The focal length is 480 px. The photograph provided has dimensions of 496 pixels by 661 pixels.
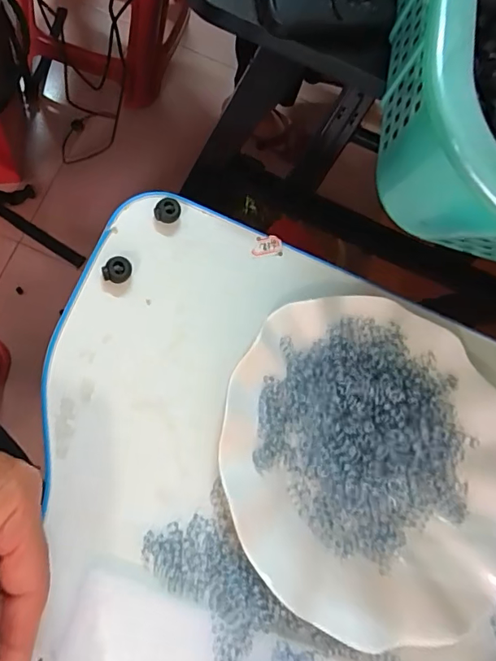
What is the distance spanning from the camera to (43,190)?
35.06 inches

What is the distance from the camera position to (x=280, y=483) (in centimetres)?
33.7

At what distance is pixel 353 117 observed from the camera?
43.6cm

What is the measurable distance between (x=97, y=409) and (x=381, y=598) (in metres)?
0.192

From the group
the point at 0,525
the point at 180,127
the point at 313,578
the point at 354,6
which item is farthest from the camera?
the point at 180,127

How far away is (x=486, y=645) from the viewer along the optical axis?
39.2 cm

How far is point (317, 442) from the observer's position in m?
0.342

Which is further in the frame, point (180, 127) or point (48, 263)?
point (180, 127)

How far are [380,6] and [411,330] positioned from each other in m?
0.209

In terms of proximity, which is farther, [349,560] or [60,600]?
[349,560]

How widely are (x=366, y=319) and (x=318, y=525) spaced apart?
0.417ft

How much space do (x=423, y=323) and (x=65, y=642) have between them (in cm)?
28.5

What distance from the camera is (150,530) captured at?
0.318m

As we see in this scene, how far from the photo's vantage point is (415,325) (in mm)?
364

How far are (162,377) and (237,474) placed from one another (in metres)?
0.069

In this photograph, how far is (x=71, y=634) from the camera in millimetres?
302

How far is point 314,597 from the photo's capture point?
1.088ft

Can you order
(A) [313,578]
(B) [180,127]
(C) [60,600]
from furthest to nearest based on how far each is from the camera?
(B) [180,127] > (A) [313,578] > (C) [60,600]

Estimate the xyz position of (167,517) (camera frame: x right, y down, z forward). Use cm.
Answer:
(-5.5, 10.1, 32.1)

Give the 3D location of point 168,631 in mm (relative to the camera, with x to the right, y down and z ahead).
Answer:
(-52, 152, 312)

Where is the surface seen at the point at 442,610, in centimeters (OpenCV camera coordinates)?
(9.6, 14.0, 35.2)

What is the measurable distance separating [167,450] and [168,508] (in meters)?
0.031

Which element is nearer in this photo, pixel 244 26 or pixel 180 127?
pixel 244 26
